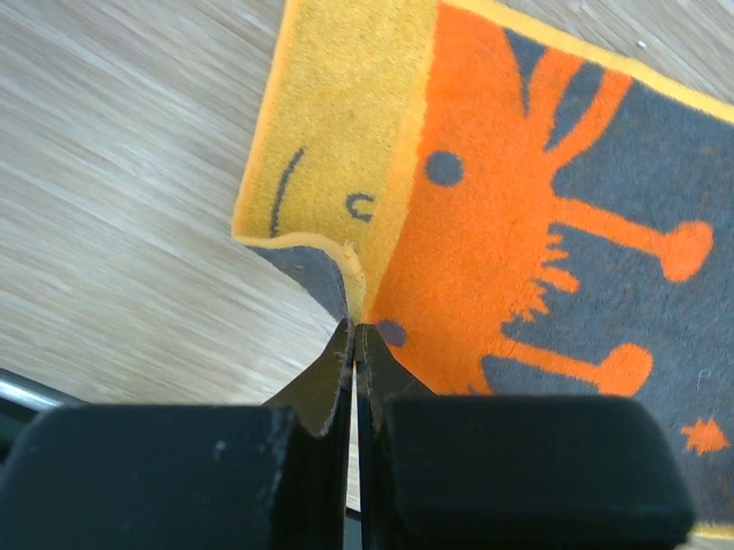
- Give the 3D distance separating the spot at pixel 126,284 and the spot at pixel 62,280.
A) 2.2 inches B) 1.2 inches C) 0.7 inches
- B
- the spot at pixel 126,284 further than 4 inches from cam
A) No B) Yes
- B
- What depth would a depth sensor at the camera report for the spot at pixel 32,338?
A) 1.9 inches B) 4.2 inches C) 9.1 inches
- C
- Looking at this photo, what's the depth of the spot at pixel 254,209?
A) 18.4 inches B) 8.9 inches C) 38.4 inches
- B
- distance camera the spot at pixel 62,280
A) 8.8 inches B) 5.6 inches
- A
